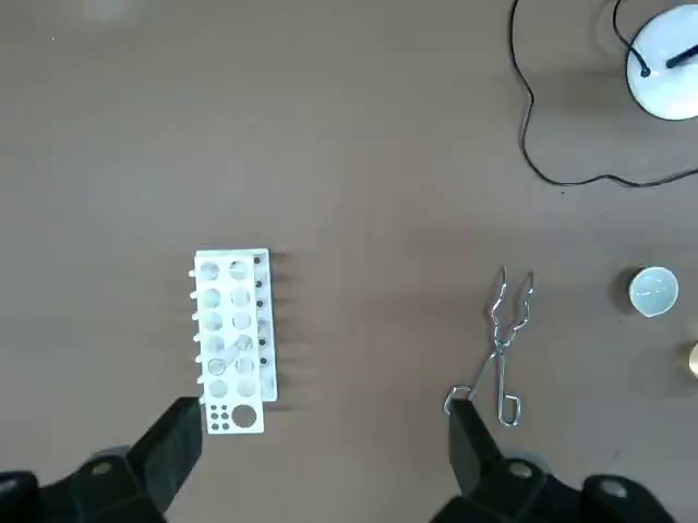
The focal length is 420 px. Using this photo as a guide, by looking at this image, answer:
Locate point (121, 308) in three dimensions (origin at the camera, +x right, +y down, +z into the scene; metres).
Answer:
(-0.327, 0.059, 0.601)

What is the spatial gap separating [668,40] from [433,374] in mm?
533

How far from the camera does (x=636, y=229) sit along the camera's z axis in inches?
22.87

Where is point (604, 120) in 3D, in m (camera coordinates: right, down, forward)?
(0.341, -0.198, 0.563)

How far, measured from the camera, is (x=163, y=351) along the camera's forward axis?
60.8 cm

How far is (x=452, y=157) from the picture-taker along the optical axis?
571 mm

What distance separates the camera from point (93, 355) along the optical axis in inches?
24.01

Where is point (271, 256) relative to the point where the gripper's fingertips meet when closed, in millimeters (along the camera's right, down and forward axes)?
(-103, -66, 433)

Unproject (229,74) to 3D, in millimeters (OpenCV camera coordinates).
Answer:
(-161, -257, 560)

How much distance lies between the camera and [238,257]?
0.497 meters

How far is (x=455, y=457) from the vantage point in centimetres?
12.6

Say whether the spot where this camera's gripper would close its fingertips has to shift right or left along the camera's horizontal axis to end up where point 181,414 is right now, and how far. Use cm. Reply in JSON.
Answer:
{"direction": "left", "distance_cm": 4.2}

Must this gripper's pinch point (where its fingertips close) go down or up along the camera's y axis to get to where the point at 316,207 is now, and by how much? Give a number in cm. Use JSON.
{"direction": "up", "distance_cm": 13.3}

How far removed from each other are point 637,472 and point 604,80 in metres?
0.567

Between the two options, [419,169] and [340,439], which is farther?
[340,439]

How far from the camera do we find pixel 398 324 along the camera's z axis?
0.600 metres

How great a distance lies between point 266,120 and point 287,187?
0.307 ft

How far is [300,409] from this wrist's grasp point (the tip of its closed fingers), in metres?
0.492

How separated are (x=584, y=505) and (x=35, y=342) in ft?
2.387

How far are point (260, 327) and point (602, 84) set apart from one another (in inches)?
22.27

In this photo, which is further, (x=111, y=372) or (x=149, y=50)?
(x=111, y=372)

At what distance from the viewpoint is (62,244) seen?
59.0 centimetres

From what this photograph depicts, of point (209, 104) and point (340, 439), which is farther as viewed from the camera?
point (340, 439)

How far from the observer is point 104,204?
22.94 inches

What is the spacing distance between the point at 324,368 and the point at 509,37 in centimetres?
51.5
